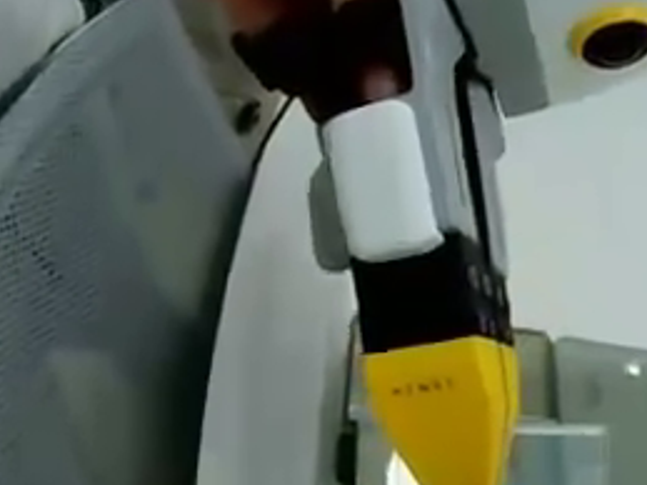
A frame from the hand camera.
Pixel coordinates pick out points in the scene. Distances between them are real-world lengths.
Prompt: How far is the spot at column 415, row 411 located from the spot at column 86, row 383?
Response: approx 21.2 cm

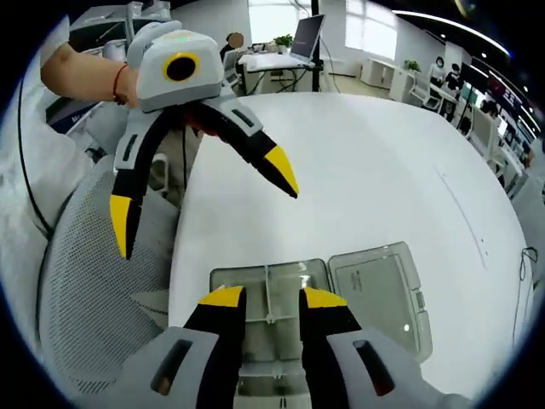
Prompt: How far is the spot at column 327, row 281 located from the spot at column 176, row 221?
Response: approx 24.5 cm

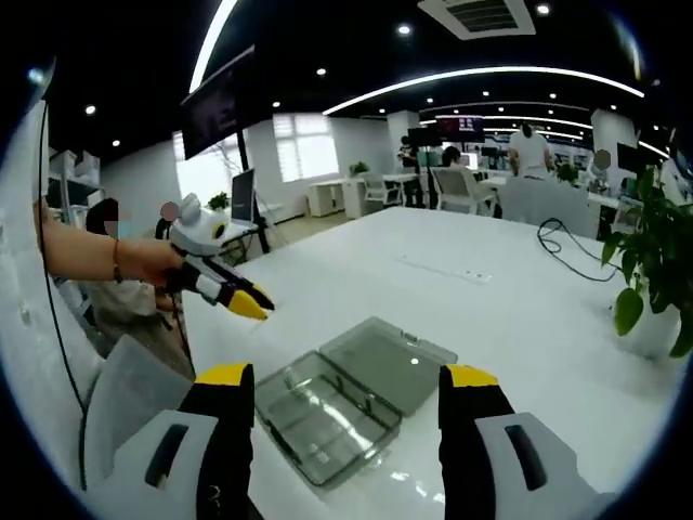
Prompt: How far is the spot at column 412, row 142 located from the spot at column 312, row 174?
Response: approx 267.0 cm

